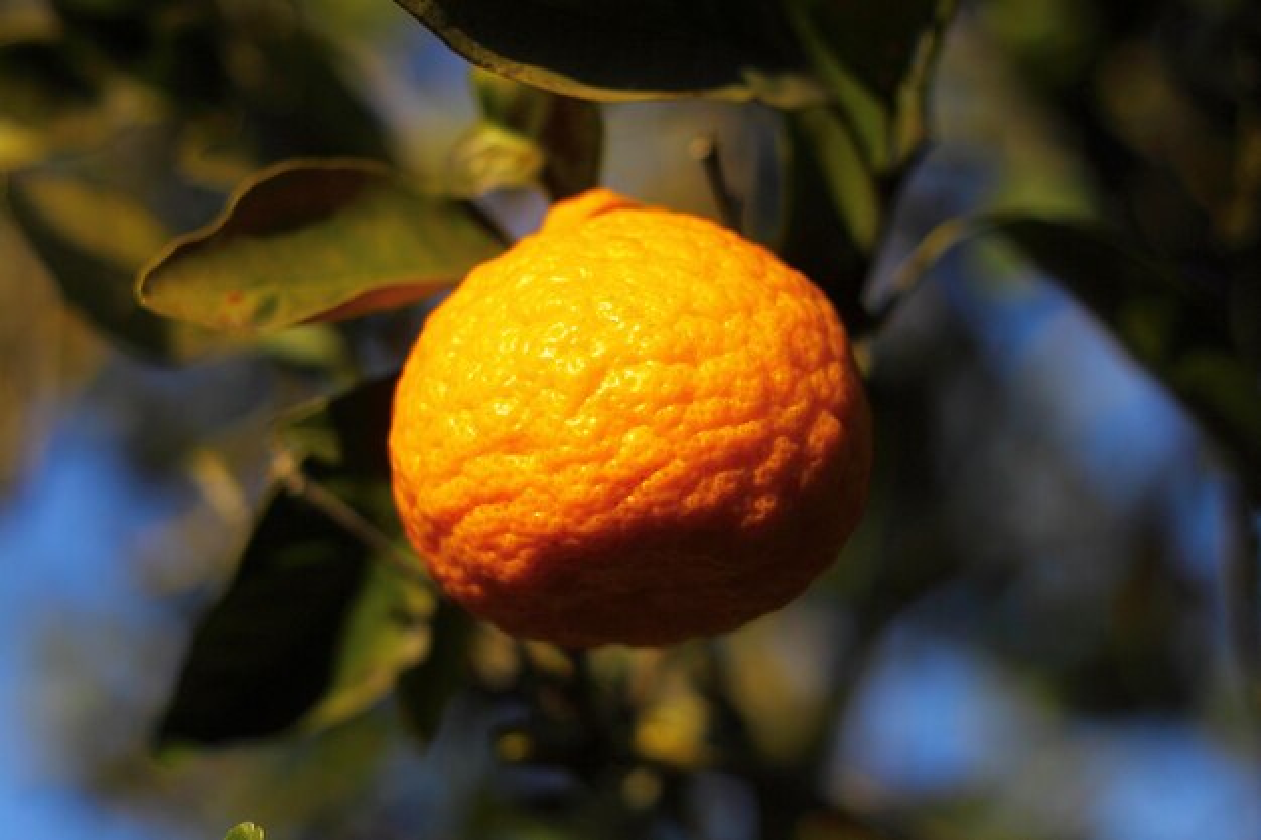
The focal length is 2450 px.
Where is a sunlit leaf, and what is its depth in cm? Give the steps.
Pixel: (317, 250)
Edge pixels: (139, 283), (486, 222)
Size in the image = √((486 − 139)² + (283 − 222)²) = 352 px
Real size ≈ 5.3 cm
Distance = focal length × real size / size in the image = 2450 × 5.3 / 352 = 36.9 cm
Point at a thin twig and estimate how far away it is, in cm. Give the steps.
Pixel: (347, 518)
Edge pixels: (276, 462), (428, 581)
Size in the image = √((428 − 276)² + (581 − 462)²) = 193 px
Real size ≈ 3.1 cm
Distance = focal length × real size / size in the image = 2450 × 3.1 / 193 = 39.4 cm
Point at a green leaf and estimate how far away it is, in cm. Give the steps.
Pixel: (313, 591)
Edge pixels: (252, 736), (393, 377)
Size in the image = √((393 − 252)² + (736 − 377)²) = 386 px
Real size ≈ 6.4 cm
Distance = focal length × real size / size in the image = 2450 × 6.4 / 386 = 40.6 cm
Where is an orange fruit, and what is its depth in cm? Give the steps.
Pixel: (631, 432)
Edge pixels: (393, 468), (861, 395)
Size in the image = √((861 − 393)² + (468 − 395)²) = 474 px
Real size ≈ 6.5 cm
Distance = focal length × real size / size in the image = 2450 × 6.5 / 474 = 33.6 cm
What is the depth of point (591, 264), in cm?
34.3
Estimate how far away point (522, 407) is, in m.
0.34
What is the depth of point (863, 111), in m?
0.40
